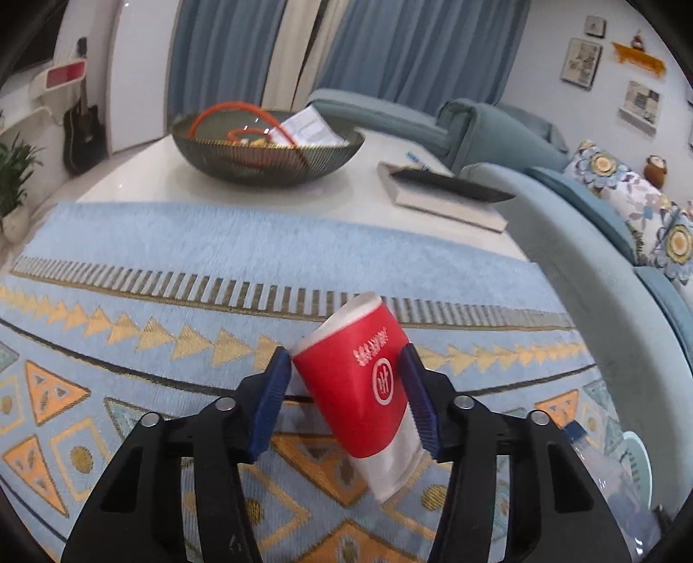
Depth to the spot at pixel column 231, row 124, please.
34.1 cm
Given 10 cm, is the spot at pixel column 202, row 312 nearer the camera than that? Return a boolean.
false
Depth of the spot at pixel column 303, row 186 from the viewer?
32.8 cm
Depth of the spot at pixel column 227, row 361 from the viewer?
14.2 cm
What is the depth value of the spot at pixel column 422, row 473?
11.8 cm
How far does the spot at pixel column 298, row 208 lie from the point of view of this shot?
28.4 cm
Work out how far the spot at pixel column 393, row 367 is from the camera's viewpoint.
12.0 cm
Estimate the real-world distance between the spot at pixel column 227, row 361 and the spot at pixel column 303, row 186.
25.5 cm
